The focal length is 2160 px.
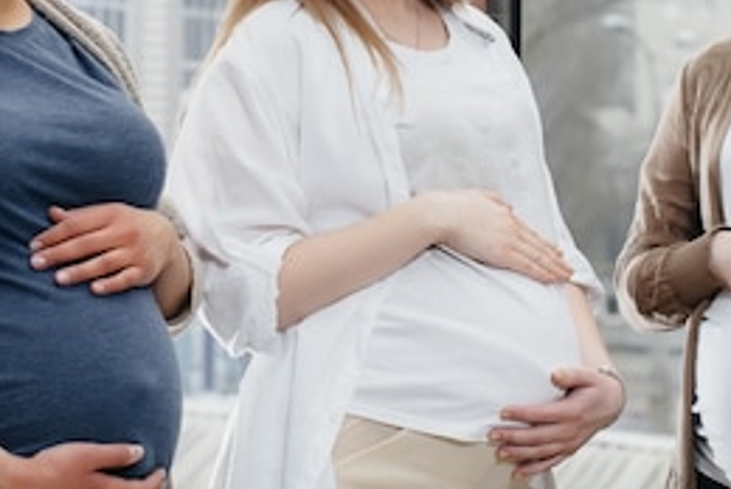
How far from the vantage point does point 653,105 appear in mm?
3191

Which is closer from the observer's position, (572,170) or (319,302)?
(319,302)

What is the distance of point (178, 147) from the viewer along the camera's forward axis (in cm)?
216

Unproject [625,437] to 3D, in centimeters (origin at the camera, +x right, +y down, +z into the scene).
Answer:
(38, 28, 321)

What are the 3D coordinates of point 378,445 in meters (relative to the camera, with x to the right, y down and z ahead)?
(0.01, 0.19, 2.05)

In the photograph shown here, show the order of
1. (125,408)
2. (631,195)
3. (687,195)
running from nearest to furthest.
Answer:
(125,408) < (687,195) < (631,195)

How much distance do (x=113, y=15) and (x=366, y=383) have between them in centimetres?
158

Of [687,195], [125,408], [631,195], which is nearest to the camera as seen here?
[125,408]

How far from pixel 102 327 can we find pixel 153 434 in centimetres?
11

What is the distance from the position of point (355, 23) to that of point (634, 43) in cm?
115

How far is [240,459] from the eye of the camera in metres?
2.09

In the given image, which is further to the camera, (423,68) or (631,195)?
(631,195)

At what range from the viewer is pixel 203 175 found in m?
2.12

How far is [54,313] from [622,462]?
1498mm

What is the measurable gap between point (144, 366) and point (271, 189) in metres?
0.25

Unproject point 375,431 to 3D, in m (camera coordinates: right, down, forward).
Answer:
(0.01, 0.18, 2.06)

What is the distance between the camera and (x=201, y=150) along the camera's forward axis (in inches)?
83.6

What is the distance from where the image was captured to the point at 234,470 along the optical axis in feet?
6.86

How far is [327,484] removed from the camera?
79.5 inches

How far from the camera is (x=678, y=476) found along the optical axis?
227 cm

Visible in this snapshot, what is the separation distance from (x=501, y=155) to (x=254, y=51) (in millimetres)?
275

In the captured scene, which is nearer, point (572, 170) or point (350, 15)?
point (350, 15)

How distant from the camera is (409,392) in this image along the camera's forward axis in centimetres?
206
